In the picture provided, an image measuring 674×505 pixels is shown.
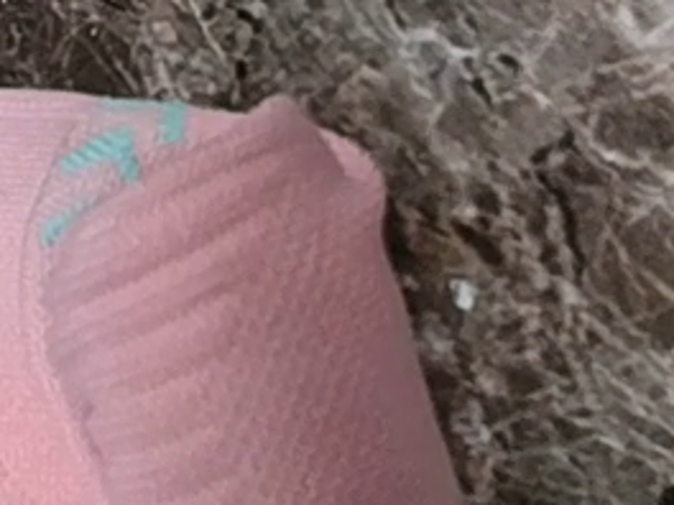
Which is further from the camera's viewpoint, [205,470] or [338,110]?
[338,110]

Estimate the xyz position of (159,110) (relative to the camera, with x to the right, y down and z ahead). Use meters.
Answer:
(-0.022, -0.017, 0.105)

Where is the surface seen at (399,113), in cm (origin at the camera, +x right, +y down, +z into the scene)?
(0.7, -1.6, 9.9)

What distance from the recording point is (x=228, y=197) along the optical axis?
0.258ft

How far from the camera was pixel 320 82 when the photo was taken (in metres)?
0.10

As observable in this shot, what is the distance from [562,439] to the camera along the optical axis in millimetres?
98

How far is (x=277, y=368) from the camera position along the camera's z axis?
7.6 cm

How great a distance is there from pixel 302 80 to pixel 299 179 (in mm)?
24

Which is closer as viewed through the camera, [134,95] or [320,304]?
[320,304]

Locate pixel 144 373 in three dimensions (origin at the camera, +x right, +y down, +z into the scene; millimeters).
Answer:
(-17, 11, 76)

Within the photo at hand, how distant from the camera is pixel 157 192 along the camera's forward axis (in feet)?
0.26

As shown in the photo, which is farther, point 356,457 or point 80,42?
point 80,42

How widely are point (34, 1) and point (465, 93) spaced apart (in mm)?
65

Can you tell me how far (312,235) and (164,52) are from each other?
42mm

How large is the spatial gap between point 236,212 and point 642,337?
0.153ft

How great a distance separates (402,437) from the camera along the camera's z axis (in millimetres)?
82

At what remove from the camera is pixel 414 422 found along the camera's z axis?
0.278ft

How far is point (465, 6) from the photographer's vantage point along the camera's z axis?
3.71 inches

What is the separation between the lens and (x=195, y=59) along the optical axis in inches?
4.27

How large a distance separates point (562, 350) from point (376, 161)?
1.20 inches
